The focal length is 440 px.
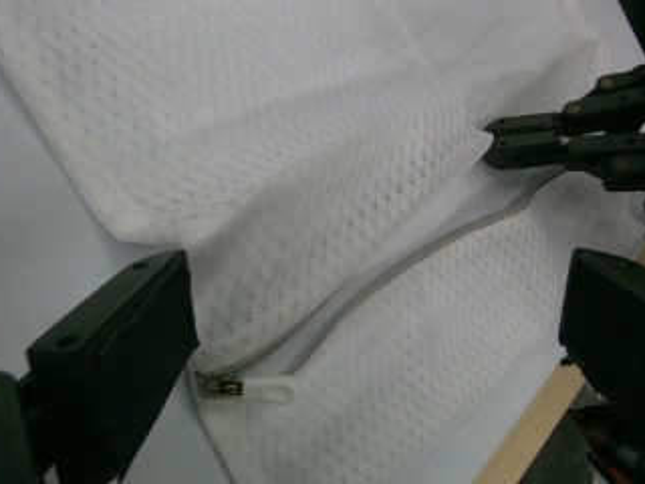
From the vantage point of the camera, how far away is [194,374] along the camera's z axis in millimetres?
166

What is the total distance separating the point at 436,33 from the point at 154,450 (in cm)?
26.0

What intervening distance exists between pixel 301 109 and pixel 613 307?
0.16 m

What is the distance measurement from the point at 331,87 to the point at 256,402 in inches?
5.90

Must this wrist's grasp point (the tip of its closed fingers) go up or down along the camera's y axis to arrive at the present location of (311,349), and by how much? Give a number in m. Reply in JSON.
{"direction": "down", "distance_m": 0.040}

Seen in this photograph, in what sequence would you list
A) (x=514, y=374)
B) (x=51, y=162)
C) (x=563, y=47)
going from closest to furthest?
(x=51, y=162) → (x=514, y=374) → (x=563, y=47)

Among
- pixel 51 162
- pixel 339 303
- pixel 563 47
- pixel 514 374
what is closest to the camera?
pixel 51 162

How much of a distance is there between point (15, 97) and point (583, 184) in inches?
12.63

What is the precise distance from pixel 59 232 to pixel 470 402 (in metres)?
0.20

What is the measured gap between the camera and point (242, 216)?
7.31 inches

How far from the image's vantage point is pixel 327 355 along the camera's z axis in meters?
0.19

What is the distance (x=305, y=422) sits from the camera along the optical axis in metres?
0.18

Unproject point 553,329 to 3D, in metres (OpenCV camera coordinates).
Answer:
(0.145, 0.055, 0.270)

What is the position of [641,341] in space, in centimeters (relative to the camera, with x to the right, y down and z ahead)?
(5.5, 1.7, 7.3)

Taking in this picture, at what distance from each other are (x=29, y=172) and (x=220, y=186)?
66mm

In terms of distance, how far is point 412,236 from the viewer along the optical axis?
22.7 centimetres

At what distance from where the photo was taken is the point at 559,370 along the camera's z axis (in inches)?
10.67

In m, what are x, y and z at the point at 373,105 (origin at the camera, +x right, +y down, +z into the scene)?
(0.027, -0.071, 0.226)

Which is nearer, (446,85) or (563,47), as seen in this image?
(446,85)

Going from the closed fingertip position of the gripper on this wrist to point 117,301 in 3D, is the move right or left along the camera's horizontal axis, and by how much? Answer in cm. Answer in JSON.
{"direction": "left", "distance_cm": 4.8}

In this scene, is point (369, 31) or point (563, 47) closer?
point (369, 31)

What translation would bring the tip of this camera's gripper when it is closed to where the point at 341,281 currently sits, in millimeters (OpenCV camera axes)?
(-4, 10, 86)

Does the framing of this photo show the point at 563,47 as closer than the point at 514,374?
No

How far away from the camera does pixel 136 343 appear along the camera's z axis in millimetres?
74

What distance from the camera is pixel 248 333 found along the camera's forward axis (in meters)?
0.18

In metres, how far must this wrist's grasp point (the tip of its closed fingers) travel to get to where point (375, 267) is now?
0.10

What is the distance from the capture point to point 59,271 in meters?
0.15
